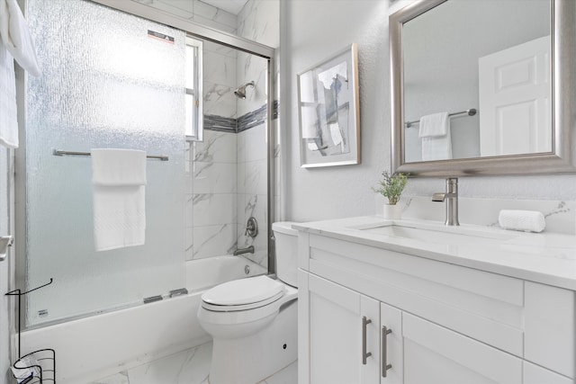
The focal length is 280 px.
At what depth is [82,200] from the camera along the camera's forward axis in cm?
150

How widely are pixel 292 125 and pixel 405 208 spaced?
109 cm

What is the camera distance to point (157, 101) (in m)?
1.70

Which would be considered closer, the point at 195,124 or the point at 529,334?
the point at 529,334

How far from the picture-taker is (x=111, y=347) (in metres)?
1.48

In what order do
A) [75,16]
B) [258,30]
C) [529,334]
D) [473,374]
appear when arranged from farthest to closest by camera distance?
[258,30] → [75,16] → [473,374] → [529,334]

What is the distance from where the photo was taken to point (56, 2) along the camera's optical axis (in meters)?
1.43

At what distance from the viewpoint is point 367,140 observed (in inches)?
58.4

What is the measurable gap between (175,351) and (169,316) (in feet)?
0.80

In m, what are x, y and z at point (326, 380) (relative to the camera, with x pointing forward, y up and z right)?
(0.98, -0.66, 0.13)

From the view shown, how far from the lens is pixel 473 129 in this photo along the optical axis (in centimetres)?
106

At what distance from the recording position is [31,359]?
130 centimetres

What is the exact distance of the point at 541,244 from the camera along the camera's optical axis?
0.72 m

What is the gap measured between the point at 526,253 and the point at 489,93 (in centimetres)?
66

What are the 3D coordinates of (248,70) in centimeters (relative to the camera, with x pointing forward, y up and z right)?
(249, 108, -35)

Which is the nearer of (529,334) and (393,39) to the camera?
(529,334)

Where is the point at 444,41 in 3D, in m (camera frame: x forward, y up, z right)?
(1.16, 0.62, 0.65)

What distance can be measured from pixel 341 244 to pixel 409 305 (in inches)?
10.5

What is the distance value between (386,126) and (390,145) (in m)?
0.10

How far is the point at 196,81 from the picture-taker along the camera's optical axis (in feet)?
8.27

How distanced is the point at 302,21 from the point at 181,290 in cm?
196

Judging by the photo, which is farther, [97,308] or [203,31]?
[203,31]

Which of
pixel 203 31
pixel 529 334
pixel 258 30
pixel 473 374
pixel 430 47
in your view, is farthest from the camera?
pixel 258 30
